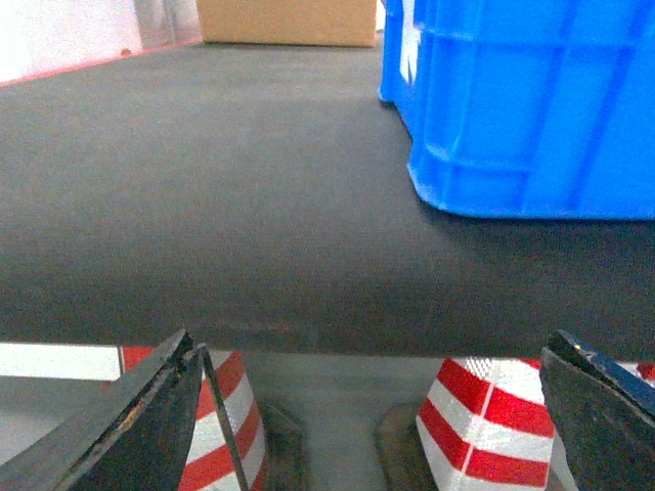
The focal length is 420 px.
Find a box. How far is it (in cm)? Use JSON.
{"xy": [323, 23], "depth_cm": 91.1}
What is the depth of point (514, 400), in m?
0.64
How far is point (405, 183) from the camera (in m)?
0.27
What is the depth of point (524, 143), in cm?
19.9
